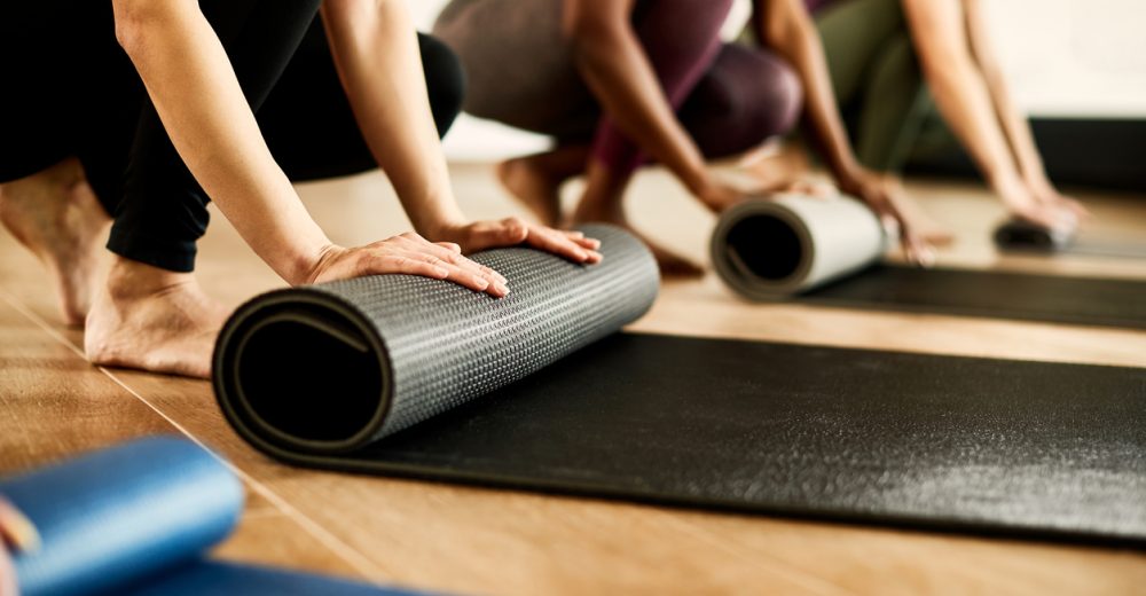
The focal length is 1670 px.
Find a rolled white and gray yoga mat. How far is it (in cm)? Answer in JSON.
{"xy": [416, 342], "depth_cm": 161.8}
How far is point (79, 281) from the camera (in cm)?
221.9
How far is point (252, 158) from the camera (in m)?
1.700
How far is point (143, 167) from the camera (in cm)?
196.1
